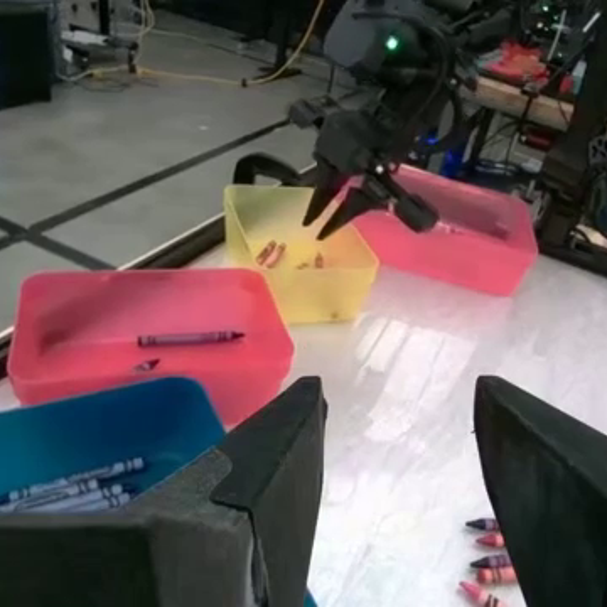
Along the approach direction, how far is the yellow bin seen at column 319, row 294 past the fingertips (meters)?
Something like 0.408 meters.
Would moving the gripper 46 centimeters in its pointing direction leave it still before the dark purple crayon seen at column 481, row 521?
no
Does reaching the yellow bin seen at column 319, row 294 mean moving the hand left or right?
I'm going with left.
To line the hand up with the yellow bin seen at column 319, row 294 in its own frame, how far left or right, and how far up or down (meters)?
To center the yellow bin seen at column 319, row 294 on the tool axis, the gripper moves 0.040 meters to the left and 0.113 meters down.
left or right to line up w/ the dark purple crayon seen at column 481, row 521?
From what I can see, right.
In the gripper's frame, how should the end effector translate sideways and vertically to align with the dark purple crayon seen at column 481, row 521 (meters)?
The gripper should go 0.085 meters to the right and 0.224 meters down.
